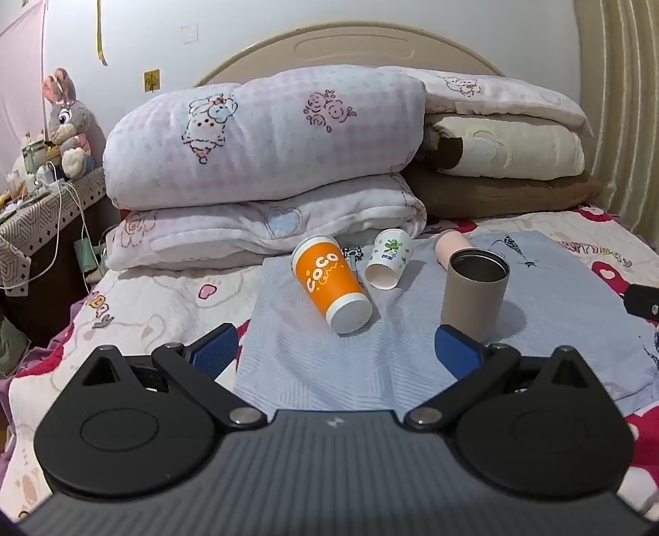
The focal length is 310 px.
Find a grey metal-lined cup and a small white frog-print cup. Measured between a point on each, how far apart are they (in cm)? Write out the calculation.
Grey metal-lined cup: at (474, 293), depth ~ 30.2 cm
Small white frog-print cup: at (388, 258), depth ~ 44.4 cm
Difference across the image ~ 7.9 cm
Depth difference = 44.4 - 30.2 = 14.2 cm
Distance = sqrt(difference across the image**2 + depth difference**2) = sqrt(7.9**2 + 14.2**2) = 16.2 cm
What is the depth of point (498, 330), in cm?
35.8
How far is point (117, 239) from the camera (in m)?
0.50
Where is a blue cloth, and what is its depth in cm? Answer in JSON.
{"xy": [330, 371], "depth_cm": 33.7}
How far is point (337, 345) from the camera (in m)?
0.38
